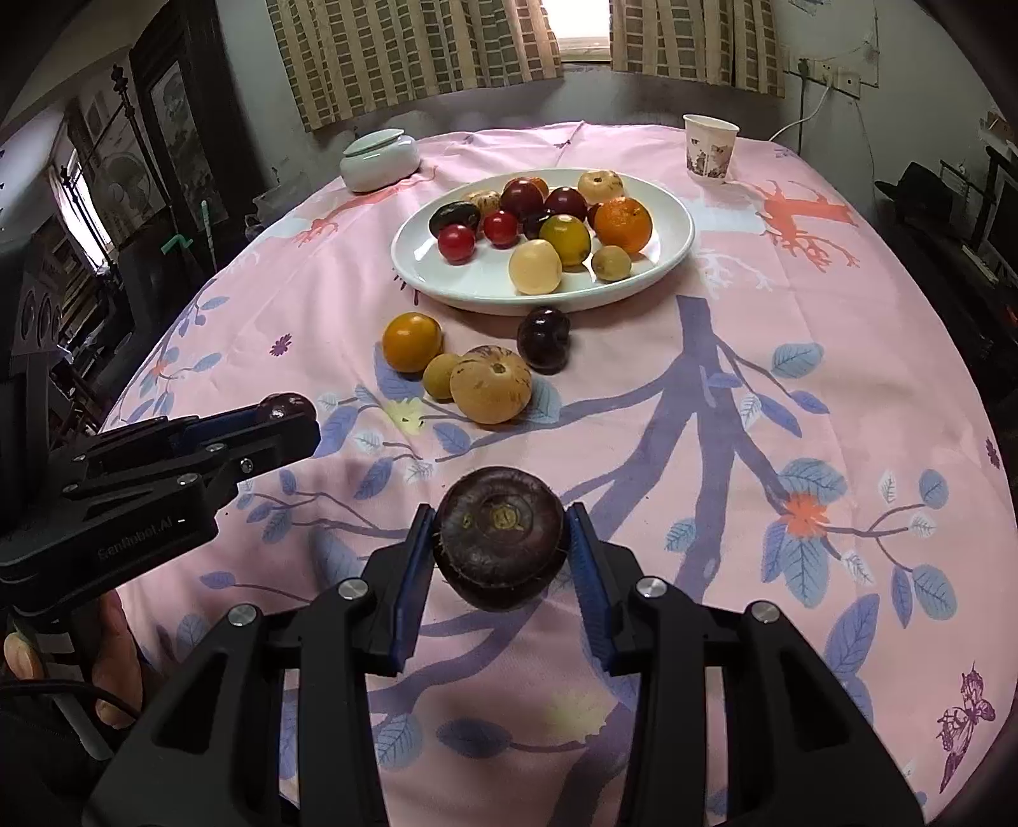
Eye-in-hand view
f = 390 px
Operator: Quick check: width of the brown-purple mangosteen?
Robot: 36 millimeters.
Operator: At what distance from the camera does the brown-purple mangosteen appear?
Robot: 104 millimeters.
